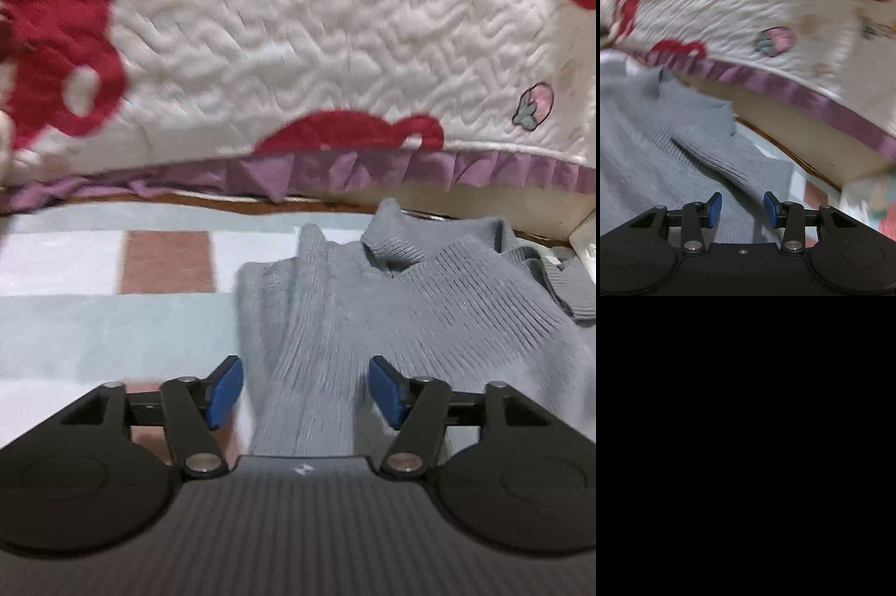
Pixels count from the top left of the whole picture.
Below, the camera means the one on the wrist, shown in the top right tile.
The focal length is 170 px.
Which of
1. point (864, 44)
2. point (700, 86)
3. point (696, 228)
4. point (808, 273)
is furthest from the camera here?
point (700, 86)

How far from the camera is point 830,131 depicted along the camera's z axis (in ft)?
1.044

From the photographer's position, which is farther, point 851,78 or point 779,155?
point 779,155

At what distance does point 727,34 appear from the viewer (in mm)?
282

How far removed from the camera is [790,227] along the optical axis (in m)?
0.069

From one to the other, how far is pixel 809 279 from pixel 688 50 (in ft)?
1.338

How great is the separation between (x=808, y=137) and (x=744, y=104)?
5.90 inches

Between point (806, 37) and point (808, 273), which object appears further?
point (806, 37)

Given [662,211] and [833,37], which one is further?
[833,37]

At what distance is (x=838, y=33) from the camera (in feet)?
0.728

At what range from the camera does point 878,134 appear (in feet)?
0.826

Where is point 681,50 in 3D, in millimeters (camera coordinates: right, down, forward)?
(-147, -225, 319)

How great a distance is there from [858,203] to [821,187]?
112mm

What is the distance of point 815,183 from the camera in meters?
0.334

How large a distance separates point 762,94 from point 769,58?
7.4 cm

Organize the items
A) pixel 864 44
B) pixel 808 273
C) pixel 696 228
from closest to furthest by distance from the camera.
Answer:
pixel 808 273 < pixel 696 228 < pixel 864 44

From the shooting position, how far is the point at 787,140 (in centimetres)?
36.3

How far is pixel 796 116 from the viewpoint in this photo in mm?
325

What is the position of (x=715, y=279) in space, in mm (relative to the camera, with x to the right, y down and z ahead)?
(-9, 37, 37)

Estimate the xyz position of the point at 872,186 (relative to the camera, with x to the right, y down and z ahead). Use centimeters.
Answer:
(29.8, 8.6, 31.6)

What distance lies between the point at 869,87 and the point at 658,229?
1.147 feet

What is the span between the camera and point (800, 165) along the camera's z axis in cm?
36.0

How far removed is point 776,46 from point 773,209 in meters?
0.286
